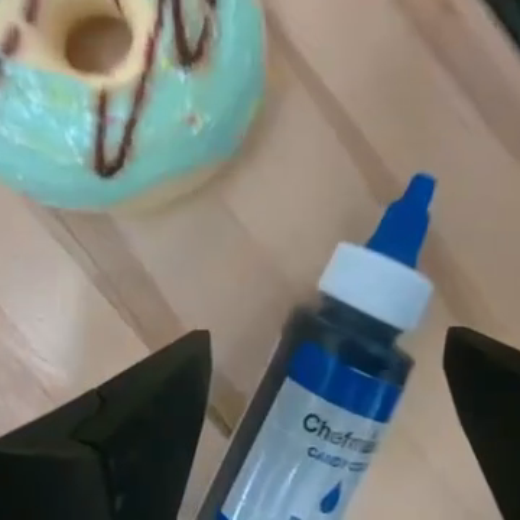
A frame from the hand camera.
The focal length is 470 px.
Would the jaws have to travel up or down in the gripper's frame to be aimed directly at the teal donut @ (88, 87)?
up
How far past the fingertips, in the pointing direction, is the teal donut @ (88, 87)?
roughly 2.6 centimetres
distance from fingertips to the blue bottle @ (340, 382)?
roughly 1.4 centimetres
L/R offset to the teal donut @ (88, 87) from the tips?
6.0 centimetres to the left
